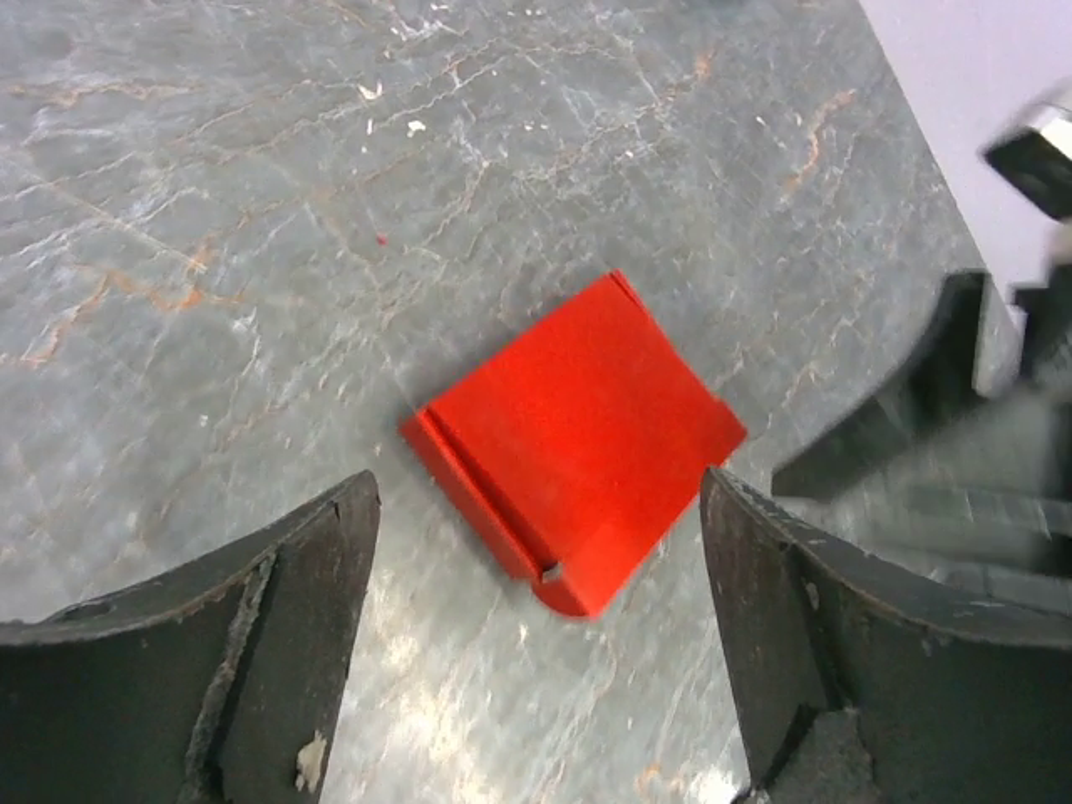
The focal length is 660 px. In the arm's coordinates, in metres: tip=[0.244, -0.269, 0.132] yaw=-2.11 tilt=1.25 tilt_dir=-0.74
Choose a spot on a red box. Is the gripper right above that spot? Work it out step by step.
Red box: pixel (575, 444)
Going straight down, the gripper lands at: (378, 545)
Offset right in the image ≈ 0.068 m
Offset up in the image ≈ 0.040 m
Image right, in the arm's axes = (cos(yaw), sin(yaw)) = (cos(-2.11), sin(-2.11)) = (-0.513, -0.858)
Image up, in the arm's axes = (-sin(yaw), cos(yaw)) = (0.858, -0.513)
Move = offset right * image right + offset up * image up = 0.068 * (-0.513, -0.858) + 0.040 * (0.858, -0.513) = (-0.001, -0.079) m
Target = tip + move = (0.244, -0.269) + (-0.001, -0.079) = (0.243, -0.348) m
Length of the move = sqrt((-0.001)^2 + (-0.079)^2) = 0.079 m
Lined up (within 0.02 m)? 0.079 >= 0.02, so no
